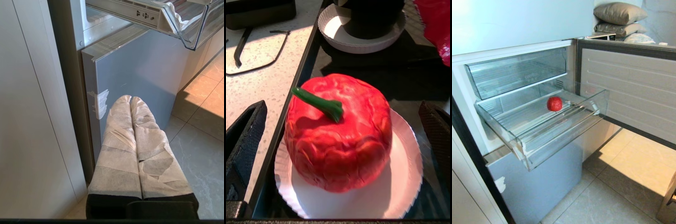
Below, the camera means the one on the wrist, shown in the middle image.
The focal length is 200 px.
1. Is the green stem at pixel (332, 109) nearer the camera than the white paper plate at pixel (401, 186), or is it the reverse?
The green stem.
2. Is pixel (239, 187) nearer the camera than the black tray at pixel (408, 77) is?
Yes.
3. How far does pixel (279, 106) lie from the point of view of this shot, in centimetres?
20.6 cm.
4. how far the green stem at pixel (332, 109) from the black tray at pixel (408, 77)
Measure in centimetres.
12.6 cm.
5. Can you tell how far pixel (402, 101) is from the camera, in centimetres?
19.0 cm.
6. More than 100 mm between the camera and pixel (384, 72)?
Yes.
